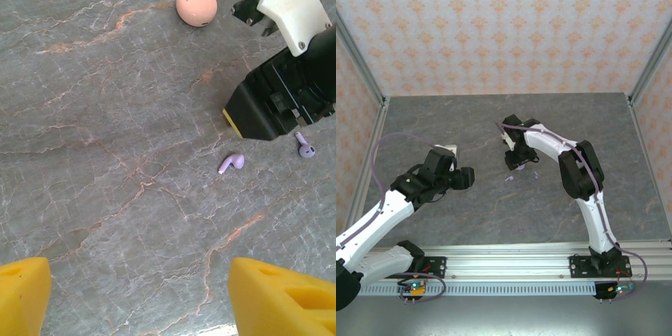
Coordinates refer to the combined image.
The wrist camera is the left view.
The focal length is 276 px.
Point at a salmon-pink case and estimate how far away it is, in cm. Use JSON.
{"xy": [197, 11], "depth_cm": 31.2}
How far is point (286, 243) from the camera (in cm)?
29.4
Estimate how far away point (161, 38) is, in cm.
31.4
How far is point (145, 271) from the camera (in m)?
0.251
